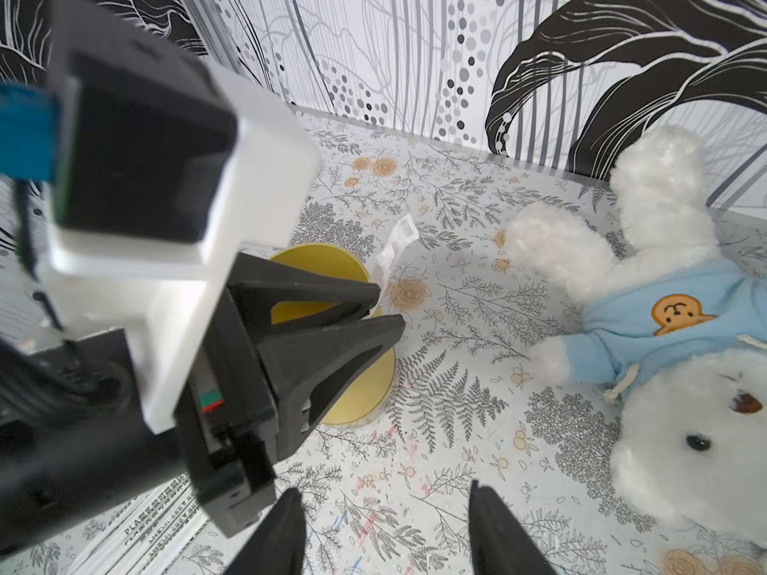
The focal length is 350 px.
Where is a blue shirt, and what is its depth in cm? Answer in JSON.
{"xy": [678, 318], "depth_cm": 26.9}
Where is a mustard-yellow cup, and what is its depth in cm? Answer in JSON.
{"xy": [336, 258], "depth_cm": 28.5}
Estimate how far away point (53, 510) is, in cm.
10.4
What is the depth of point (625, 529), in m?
0.289
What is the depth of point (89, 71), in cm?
5.3
